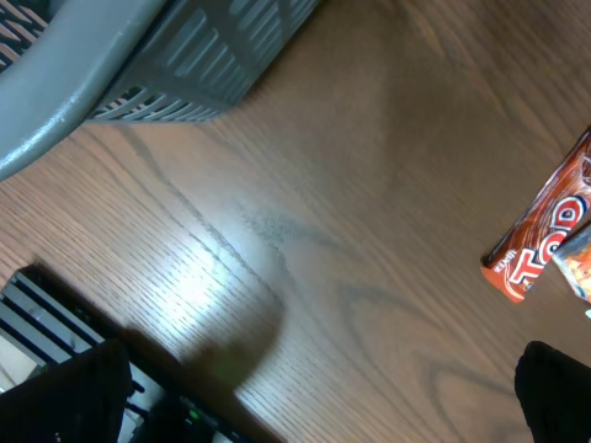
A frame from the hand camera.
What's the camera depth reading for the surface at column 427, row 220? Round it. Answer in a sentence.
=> The surface at column 427, row 220 is at a depth of 36cm.
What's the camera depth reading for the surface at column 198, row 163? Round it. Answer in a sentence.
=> The surface at column 198, row 163 is at a depth of 37cm.
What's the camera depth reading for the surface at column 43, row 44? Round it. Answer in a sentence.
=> The surface at column 43, row 44 is at a depth of 12cm.
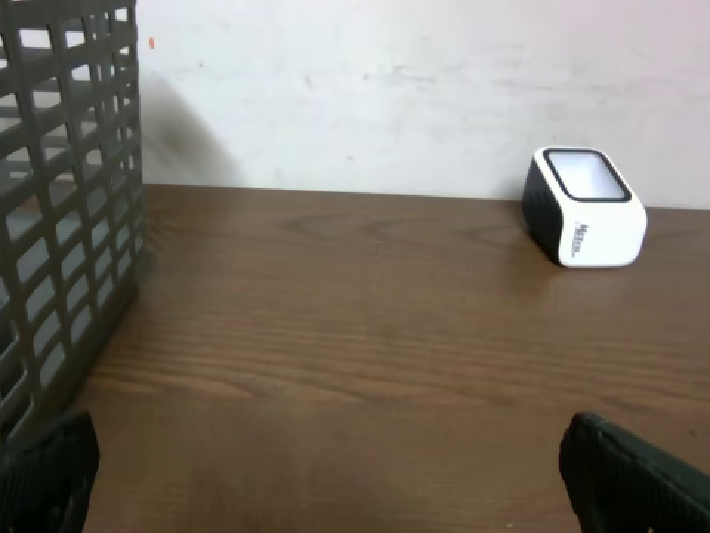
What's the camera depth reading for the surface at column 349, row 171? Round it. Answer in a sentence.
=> The surface at column 349, row 171 is at a depth of 61cm.
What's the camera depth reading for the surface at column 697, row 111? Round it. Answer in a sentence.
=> The surface at column 697, row 111 is at a depth of 59cm.
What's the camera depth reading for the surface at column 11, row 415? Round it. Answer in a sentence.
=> The surface at column 11, row 415 is at a depth of 22cm.
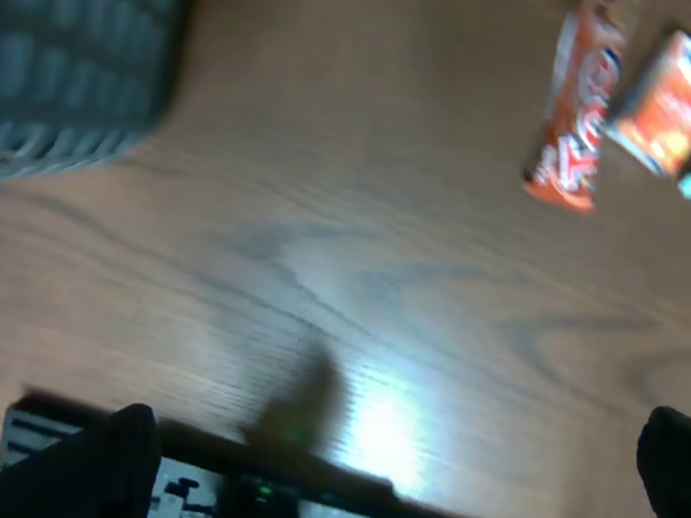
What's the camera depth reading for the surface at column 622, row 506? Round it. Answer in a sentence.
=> The surface at column 622, row 506 is at a depth of 37cm.
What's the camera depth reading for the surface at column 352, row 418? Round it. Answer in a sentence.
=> The surface at column 352, row 418 is at a depth of 39cm.
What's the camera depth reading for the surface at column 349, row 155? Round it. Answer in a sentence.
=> The surface at column 349, row 155 is at a depth of 36cm.
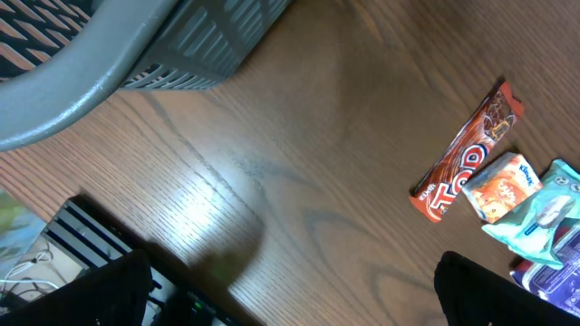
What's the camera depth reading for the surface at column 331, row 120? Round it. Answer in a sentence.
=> The surface at column 331, row 120 is at a depth of 36cm.
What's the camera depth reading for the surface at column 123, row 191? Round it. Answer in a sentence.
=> The surface at column 123, row 191 is at a depth of 37cm.
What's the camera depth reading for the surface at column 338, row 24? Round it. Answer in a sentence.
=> The surface at column 338, row 24 is at a depth of 35cm.
